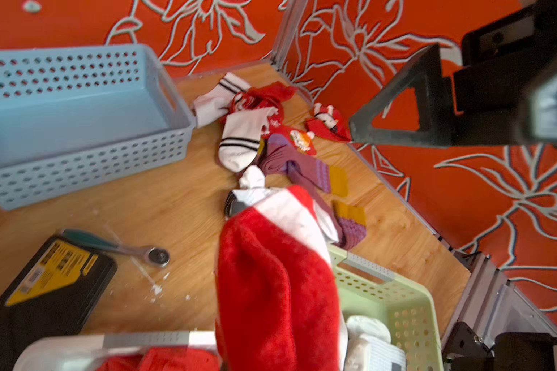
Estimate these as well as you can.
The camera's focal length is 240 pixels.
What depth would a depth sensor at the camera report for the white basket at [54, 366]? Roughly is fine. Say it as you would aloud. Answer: Twenty-five centimetres
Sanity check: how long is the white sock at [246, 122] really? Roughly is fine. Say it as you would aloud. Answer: Twelve centimetres
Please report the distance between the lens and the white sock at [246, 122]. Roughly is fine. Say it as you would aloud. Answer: Forty-five centimetres
